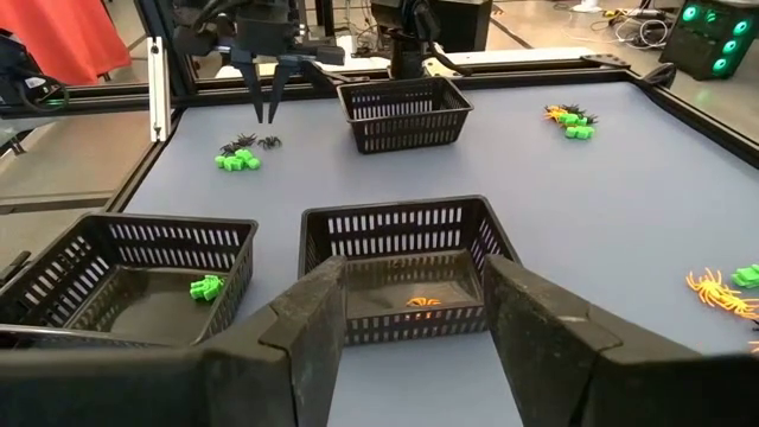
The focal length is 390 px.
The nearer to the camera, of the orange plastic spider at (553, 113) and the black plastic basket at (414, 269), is the black plastic basket.
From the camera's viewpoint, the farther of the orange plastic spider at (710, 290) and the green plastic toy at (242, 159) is the green plastic toy.
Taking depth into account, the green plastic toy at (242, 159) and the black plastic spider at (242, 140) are 61mm apart.
